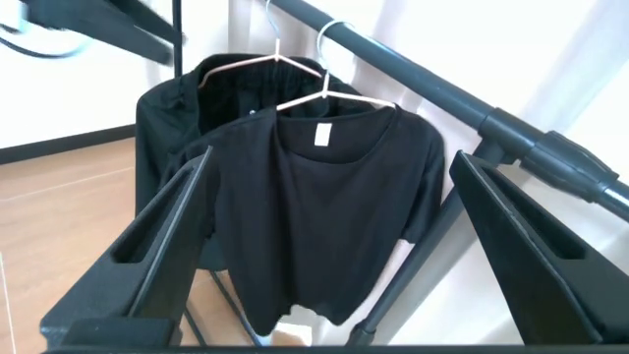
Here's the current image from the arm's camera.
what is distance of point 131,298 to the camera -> Looks like 7.8 centimetres.
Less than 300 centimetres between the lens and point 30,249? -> Yes
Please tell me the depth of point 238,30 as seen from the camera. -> Looks like 81.3 centimetres.
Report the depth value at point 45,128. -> The camera is 150.5 centimetres from point 45,128.
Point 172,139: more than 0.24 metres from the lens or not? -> Yes
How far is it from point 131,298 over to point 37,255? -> Roughly 153.6 centimetres in a straight line.
